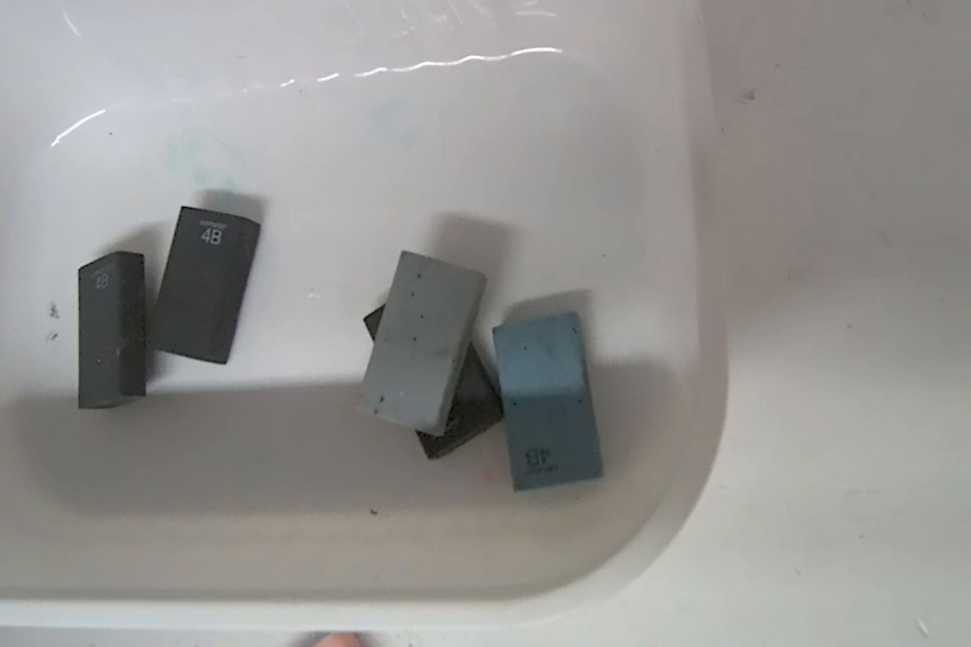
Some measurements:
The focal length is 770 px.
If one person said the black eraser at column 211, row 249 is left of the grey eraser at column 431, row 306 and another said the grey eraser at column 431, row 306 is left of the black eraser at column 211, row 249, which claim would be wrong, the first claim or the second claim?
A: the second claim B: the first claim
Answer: A
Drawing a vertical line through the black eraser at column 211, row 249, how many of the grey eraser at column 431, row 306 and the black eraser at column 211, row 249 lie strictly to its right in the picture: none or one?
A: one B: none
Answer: A
